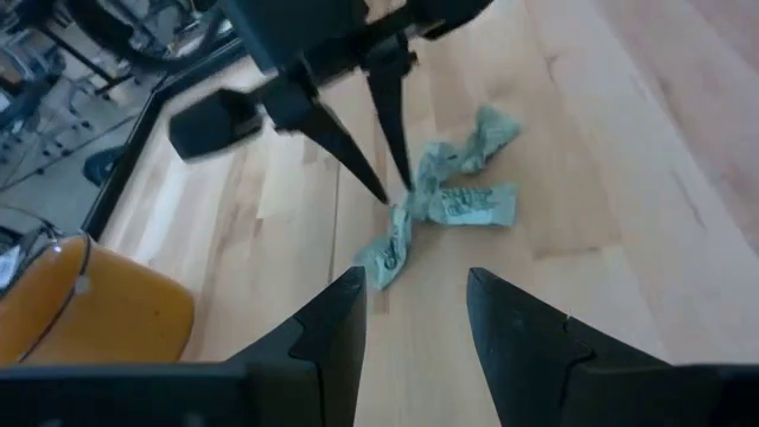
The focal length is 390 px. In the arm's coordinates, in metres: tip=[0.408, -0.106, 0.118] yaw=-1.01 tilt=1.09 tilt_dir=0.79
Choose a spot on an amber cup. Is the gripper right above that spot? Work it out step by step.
Amber cup: at (83, 310)
Spot straight below the gripper: (496, 385)
Offset right in the image ≈ -0.233 m
Offset up in the image ≈ 0.053 m
Image right, in the arm's axes = (cos(yaw), sin(yaw)) = (cos(-1.01), sin(-1.01)) = (0.532, -0.847)
Image up, in the arm's axes = (-sin(yaw), cos(yaw)) = (0.847, 0.532)
Move = offset right × image right + offset up × image up = -0.233 × (0.532, -0.847) + 0.053 × (0.847, 0.532) = (-0.079, 0.226) m
Goal = tip + move = (0.408, -0.106) + (-0.079, 0.226) = (0.329, 0.120) m
Distance to move = √((-0.079)² + 0.226²) = 0.239 m
Lined up (within 0.02 m)? 0.239 ≥ 0.02, so no
